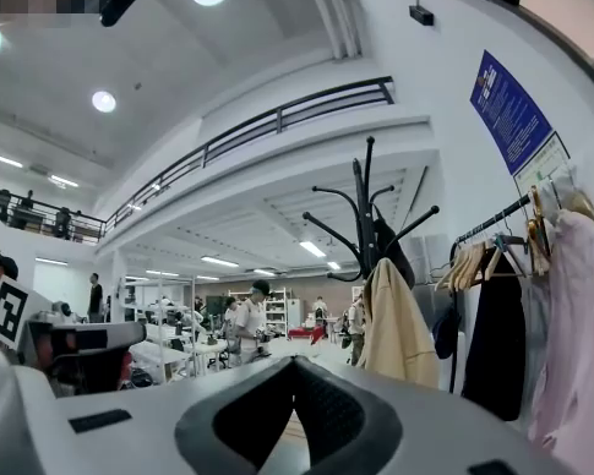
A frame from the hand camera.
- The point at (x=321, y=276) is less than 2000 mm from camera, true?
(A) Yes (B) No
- B
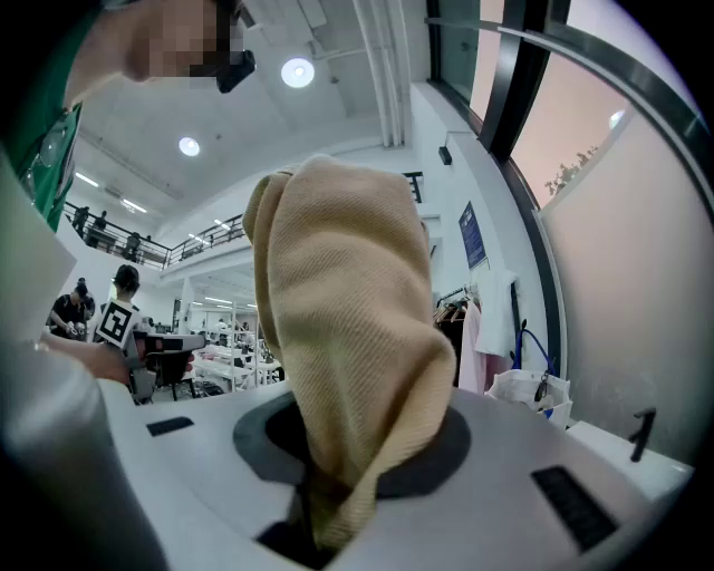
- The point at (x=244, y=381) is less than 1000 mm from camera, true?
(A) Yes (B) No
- B
